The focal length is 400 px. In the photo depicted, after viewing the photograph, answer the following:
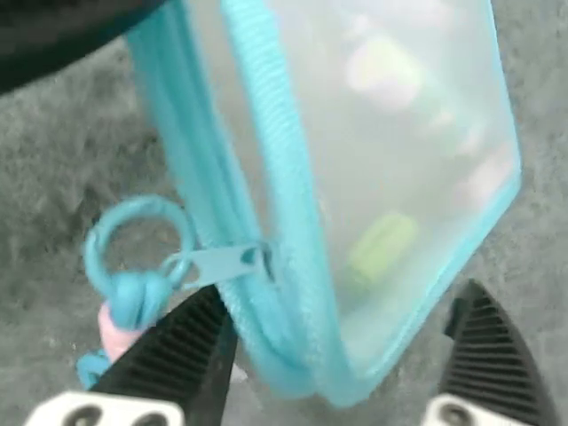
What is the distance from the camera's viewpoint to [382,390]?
216 mm

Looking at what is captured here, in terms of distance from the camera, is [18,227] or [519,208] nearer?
[18,227]

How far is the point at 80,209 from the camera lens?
0.583 ft

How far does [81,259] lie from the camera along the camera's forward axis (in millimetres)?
177

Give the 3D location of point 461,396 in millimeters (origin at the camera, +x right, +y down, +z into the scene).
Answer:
(35, 38, 83)

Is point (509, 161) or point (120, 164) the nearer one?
point (120, 164)

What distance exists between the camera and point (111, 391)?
0.078 m

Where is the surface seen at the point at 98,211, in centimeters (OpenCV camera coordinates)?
(-8.7, -0.1, 18.0)

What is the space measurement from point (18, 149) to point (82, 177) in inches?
1.09

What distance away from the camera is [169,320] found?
0.099 m

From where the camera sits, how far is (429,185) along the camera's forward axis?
23.0cm

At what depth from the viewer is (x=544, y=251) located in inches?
10.07

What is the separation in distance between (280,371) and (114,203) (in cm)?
11.5

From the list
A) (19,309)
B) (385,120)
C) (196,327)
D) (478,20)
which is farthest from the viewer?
(478,20)

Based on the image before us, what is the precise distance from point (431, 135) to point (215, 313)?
0.584 ft

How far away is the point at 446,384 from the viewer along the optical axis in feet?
0.283

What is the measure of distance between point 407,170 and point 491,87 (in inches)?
3.31
